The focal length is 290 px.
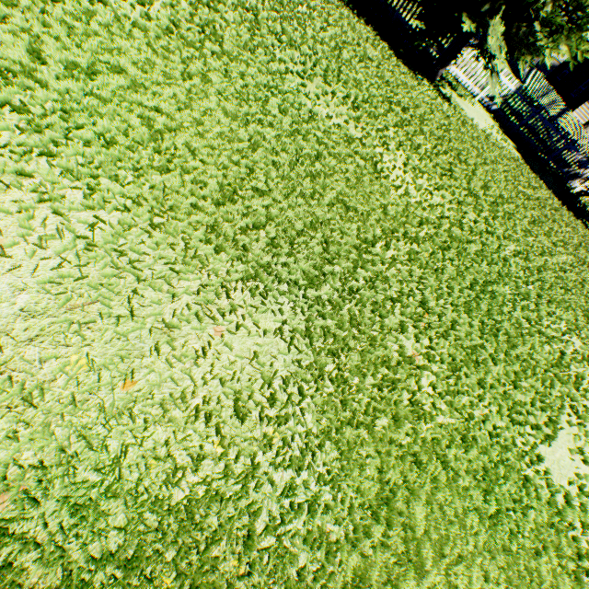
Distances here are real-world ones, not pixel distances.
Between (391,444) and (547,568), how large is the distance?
7.11ft

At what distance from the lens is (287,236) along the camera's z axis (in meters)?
3.32

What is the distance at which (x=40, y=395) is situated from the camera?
1744 millimetres

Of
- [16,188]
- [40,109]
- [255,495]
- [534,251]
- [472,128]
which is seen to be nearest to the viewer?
[255,495]

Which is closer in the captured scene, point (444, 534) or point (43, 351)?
point (43, 351)

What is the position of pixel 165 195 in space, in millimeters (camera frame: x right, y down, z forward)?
(-1212, -927, 2760)

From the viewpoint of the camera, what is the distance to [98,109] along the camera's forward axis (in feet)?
9.08

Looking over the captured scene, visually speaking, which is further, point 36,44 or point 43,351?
point 36,44

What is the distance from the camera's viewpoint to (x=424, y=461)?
9.50ft

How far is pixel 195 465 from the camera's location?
1.93 metres

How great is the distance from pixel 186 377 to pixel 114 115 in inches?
104

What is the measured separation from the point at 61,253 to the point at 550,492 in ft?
18.5

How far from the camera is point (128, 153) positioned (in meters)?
2.79

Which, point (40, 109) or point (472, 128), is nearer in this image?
point (40, 109)

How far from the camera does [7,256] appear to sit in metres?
1.95

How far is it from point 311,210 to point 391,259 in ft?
4.35

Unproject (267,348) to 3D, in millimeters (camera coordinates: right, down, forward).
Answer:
(-240, 476, 2605)

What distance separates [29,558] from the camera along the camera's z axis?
146cm

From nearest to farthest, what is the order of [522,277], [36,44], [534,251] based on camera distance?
[36,44]
[522,277]
[534,251]

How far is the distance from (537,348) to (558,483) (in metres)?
2.09

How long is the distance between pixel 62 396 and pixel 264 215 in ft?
7.80

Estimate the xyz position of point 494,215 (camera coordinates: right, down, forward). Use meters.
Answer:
(4.85, -1.91, 7.13)

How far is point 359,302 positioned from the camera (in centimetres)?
344
